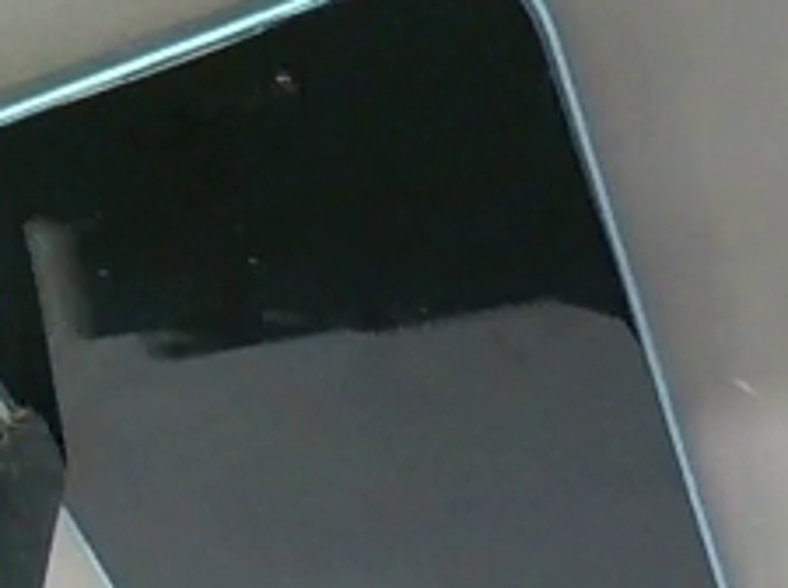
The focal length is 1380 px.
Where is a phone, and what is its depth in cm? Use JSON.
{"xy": [295, 267], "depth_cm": 15.1}
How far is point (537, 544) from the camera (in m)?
0.174
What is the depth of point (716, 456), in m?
0.182
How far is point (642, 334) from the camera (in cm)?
16.4
